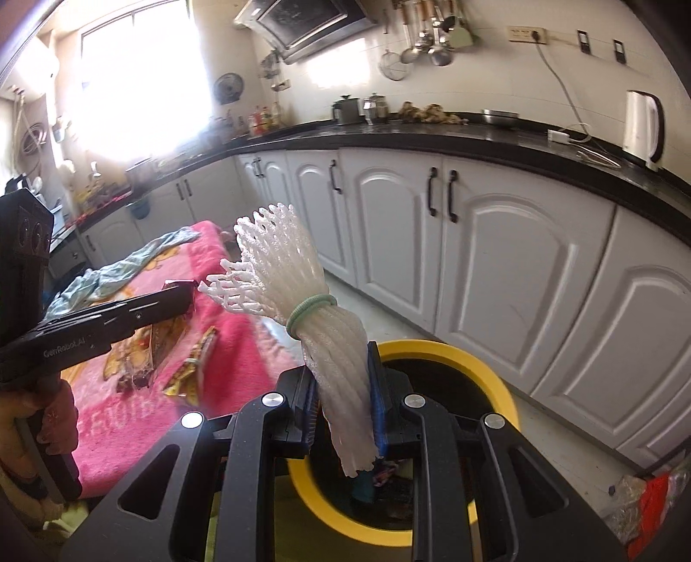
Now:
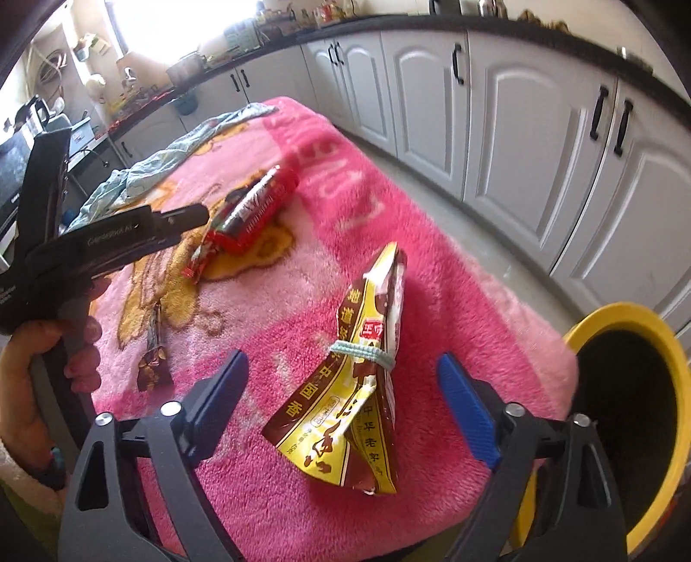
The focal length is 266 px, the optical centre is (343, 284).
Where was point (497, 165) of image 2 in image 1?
[374, 256]
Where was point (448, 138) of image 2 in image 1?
[339, 239]
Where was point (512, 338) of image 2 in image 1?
[260, 361]
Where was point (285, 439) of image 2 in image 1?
[168, 390]
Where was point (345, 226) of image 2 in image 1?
[208, 320]
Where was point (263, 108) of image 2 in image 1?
[191, 233]
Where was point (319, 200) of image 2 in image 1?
[203, 307]
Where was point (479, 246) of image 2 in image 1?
[377, 324]
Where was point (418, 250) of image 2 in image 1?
[230, 329]
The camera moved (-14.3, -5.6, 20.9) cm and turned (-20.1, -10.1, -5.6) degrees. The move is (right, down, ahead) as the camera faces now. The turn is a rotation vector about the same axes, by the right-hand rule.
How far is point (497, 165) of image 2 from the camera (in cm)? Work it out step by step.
In image 1: (374, 256)
Lens distortion: too large to triangulate
Estimated depth: about 60.2 cm
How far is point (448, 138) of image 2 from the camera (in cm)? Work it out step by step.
In image 1: (339, 239)
Lens distortion: too large to triangulate
Estimated depth: about 72.1 cm
